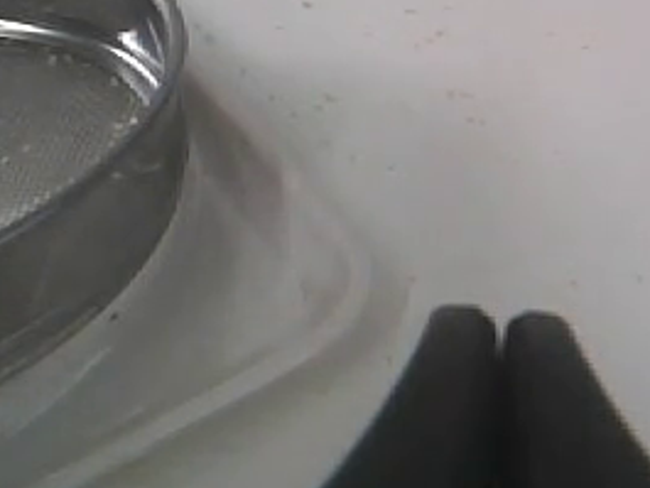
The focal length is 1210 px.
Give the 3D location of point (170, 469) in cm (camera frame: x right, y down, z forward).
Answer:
(-3.8, 5.7, 33.1)

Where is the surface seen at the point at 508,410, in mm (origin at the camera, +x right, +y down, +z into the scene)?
(14, 13, 97)

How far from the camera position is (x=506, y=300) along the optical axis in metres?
0.355

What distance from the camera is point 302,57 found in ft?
1.506

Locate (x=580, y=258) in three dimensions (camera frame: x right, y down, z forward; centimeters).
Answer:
(7.6, 0.5, 36.2)

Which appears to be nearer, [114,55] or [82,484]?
[82,484]

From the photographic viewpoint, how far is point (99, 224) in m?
0.345

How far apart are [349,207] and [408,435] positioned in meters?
0.302

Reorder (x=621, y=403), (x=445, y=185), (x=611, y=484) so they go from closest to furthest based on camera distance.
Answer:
(x=611, y=484)
(x=621, y=403)
(x=445, y=185)

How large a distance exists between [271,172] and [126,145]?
3.09 inches

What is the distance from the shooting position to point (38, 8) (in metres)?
0.439

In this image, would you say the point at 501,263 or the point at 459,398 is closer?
the point at 459,398

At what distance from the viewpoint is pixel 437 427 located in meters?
0.093

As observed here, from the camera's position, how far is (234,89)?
45.0cm

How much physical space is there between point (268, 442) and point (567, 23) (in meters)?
0.210

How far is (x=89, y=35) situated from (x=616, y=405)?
0.231 metres

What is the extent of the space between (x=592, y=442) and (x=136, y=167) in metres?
0.271

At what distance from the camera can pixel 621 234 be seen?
367mm

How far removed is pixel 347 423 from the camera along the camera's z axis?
0.332 metres

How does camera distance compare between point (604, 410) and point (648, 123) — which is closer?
point (604, 410)

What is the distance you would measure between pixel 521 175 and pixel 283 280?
0.280 feet

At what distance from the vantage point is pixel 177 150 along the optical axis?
0.385m

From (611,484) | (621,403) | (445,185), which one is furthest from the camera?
(445,185)
